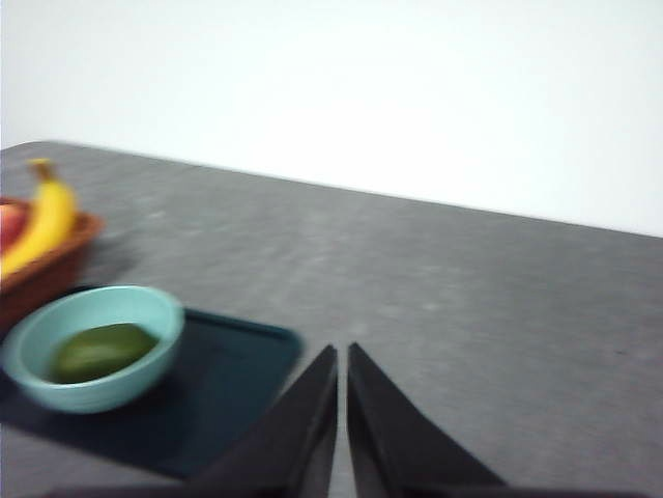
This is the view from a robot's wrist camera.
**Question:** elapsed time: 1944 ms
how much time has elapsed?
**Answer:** 1944 ms

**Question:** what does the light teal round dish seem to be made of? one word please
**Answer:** plastic

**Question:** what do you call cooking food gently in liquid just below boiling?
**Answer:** simmering

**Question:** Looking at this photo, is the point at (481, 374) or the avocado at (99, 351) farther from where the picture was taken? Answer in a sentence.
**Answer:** The point at (481, 374) is further away.

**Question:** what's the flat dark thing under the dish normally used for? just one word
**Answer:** carrying

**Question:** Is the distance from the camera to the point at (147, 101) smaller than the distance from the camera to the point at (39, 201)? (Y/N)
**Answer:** N

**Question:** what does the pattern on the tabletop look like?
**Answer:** it's grey with a mottled, blotchy look.

